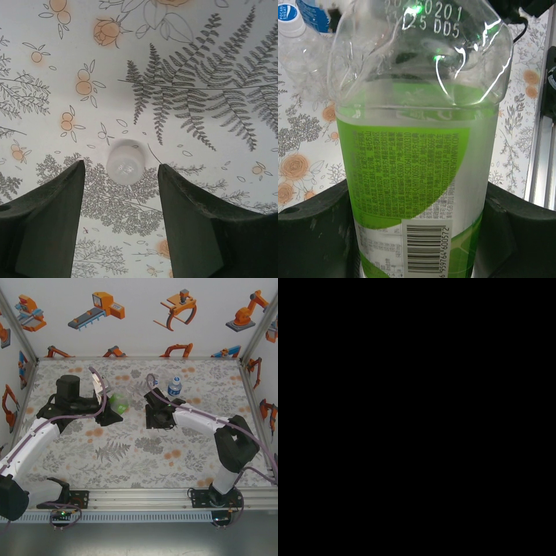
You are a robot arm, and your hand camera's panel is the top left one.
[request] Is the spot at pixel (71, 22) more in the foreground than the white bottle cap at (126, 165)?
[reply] yes
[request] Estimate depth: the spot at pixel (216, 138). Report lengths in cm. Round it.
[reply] Roughly 19 centimeters from the viewpoint.
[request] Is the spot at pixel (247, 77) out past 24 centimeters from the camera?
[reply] no
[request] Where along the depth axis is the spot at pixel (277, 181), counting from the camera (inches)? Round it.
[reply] It's 8 inches away.
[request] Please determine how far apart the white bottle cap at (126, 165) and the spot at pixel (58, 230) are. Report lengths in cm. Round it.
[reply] Around 10 centimeters, point to point.
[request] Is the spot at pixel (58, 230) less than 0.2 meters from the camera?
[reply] yes
